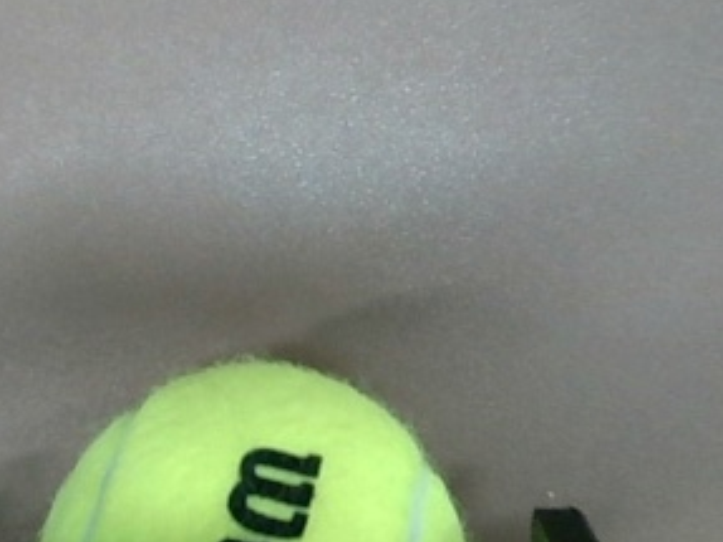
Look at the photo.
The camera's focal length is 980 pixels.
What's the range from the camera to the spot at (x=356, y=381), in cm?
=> I'd estimate 19.7 cm.
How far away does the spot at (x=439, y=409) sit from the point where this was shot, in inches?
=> Approximately 7.8 in.
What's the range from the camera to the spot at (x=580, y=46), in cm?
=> Maybe 19.9 cm.
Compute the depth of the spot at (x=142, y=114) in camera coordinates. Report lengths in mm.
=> Close to 191 mm.
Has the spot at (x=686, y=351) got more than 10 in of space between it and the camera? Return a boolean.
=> false
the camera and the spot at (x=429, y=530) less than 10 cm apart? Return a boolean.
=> false
